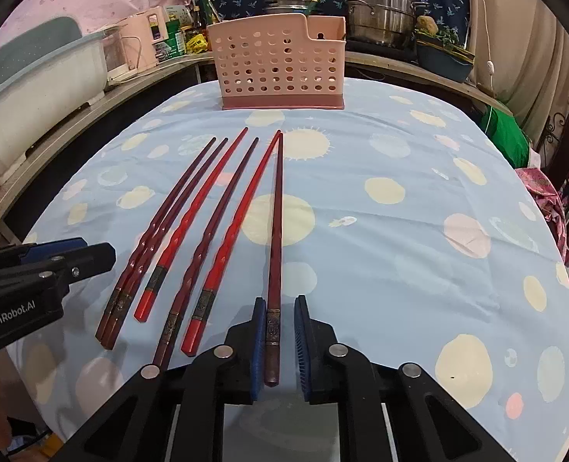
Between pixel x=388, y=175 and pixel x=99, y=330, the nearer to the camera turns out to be pixel x=99, y=330.
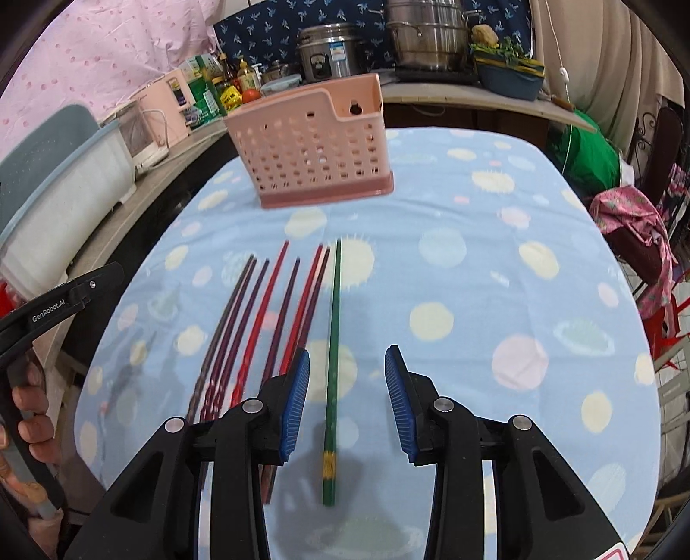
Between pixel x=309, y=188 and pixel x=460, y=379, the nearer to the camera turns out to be pixel x=460, y=379.
